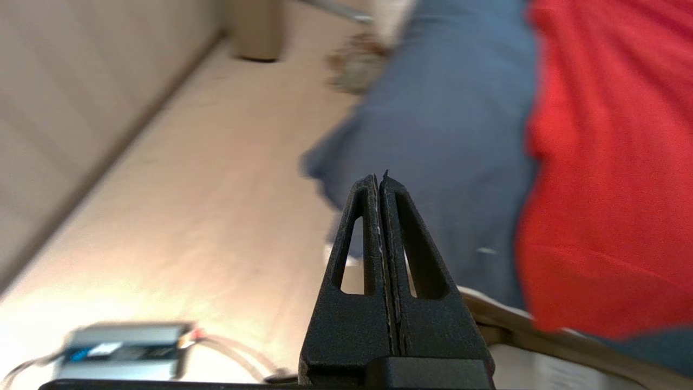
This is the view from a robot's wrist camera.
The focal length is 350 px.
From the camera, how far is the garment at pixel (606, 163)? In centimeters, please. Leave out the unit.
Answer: 32.1
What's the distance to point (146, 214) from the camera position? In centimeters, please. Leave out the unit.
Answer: 78.6
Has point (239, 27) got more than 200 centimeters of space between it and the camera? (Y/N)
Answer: N
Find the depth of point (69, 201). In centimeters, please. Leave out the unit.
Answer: 76.8
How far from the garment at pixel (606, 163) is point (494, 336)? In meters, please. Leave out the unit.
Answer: 0.430
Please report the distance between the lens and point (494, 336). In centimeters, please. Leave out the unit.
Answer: 64.3
